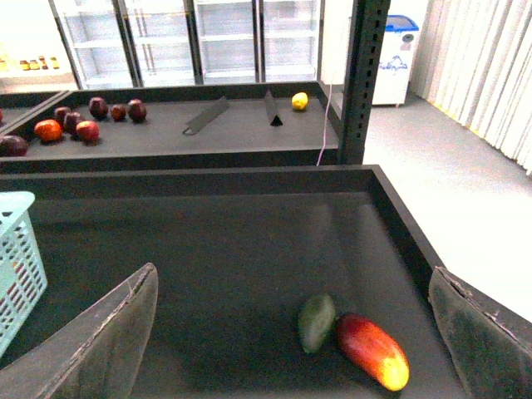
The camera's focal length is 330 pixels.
### The avocado seen at [315, 323] width (cm)? Return JSON.
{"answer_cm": 5.3}

### how long is the avocado seen at [315, 323]
(in cm) Return JSON.
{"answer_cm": 9.4}

### I want to know how far the fruit seen at [371, 351] is from the camera. (in cm) Return JSON.
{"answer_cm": 46.0}

